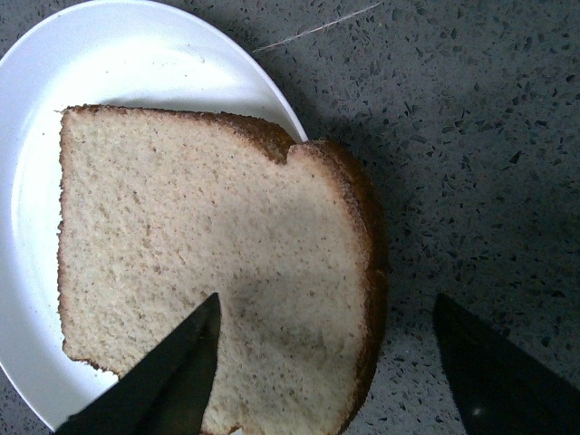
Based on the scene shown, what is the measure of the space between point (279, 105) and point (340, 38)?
1.23 inches

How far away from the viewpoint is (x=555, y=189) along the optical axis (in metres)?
0.100

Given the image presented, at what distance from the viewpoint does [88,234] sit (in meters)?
0.140

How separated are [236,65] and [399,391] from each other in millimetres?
124

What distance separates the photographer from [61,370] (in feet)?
0.561

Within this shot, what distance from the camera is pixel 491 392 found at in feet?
0.248

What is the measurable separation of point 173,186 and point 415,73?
84mm

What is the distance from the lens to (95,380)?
168mm

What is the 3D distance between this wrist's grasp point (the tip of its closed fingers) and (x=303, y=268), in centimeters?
1.2

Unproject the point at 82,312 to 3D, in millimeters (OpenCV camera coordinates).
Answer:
(-86, 37, 147)

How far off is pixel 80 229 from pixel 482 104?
0.489ft

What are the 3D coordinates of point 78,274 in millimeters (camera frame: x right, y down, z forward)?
(-86, 21, 145)

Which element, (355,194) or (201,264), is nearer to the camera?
(355,194)

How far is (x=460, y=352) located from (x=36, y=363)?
18.7cm

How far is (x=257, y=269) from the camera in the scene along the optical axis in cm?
10.5

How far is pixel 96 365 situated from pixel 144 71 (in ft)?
0.397

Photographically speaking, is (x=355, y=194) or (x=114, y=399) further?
(x=355, y=194)

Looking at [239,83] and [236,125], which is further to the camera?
[239,83]

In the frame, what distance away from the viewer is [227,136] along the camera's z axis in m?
0.104

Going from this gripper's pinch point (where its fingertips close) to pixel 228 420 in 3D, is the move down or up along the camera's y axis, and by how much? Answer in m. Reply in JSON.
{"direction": "down", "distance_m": 0.041}

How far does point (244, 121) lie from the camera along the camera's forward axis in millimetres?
106

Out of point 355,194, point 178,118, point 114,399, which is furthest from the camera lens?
point 178,118

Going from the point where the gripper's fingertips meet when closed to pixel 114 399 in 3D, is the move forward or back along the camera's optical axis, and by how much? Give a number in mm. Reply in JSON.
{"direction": "back", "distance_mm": 38}

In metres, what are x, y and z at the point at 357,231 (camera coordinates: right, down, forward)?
(0.016, 0.002, 0.088)

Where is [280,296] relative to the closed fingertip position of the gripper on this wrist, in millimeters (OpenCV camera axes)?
(-11, -1, 1)

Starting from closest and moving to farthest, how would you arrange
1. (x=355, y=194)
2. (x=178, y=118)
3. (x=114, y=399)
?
(x=114, y=399) → (x=355, y=194) → (x=178, y=118)

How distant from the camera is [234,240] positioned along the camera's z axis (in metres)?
0.108
